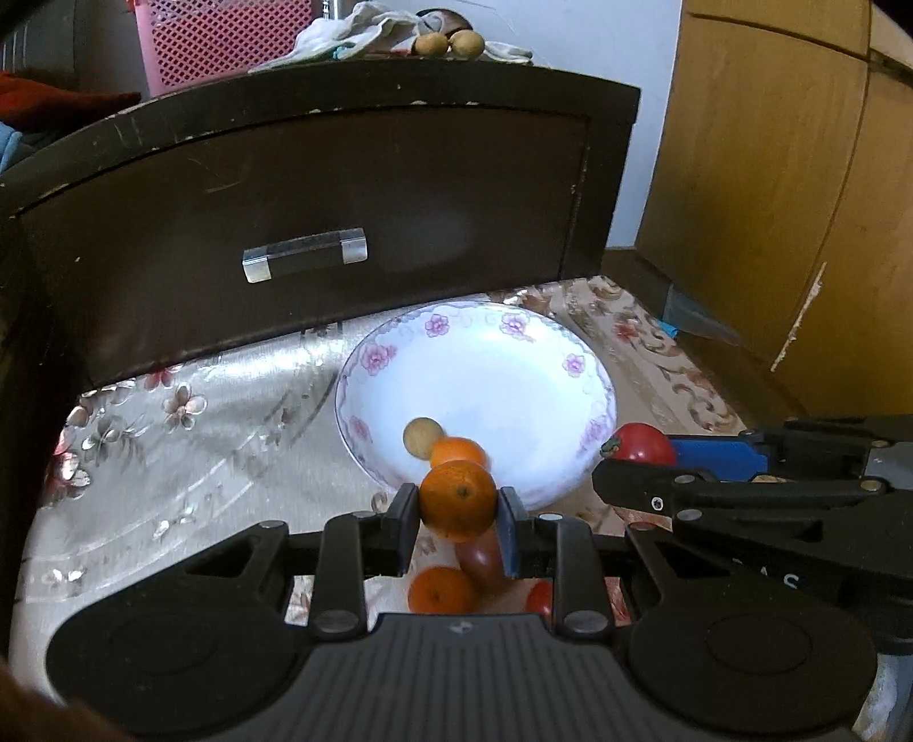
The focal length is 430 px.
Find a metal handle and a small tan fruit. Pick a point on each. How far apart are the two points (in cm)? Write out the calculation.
Metal handle: at (305, 262), depth ≈ 28.0 cm
Small tan fruit: at (421, 436), depth ≈ 25.4 cm
Offset across the image ≈ 14.8 cm
Depth offset = 28.0 − 25.4 = 2.6 cm
Total distance = √(offset across the image² + depth offset²) = √(14.8² + 2.6²) = 15.0 cm
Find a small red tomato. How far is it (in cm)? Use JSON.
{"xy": [538, 595], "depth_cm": 20.0}
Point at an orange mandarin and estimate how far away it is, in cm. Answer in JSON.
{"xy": [457, 500], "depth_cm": 14.2}
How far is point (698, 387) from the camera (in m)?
0.327
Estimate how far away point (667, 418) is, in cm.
30.3
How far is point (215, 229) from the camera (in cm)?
24.8
